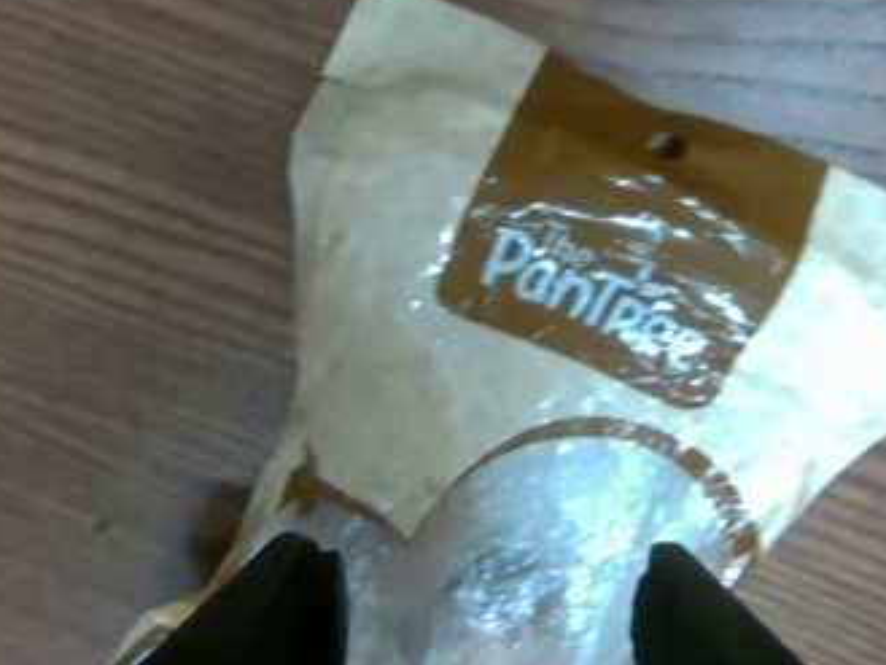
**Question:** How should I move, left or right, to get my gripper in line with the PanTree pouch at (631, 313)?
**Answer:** The PanTree pouch at (631, 313)? right.

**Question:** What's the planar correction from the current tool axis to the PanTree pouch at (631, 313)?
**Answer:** Move the gripper 3.3 centimeters to the right and 2.0 centimeters down.

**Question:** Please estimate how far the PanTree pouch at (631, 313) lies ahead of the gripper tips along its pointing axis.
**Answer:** About 9.8 centimeters.

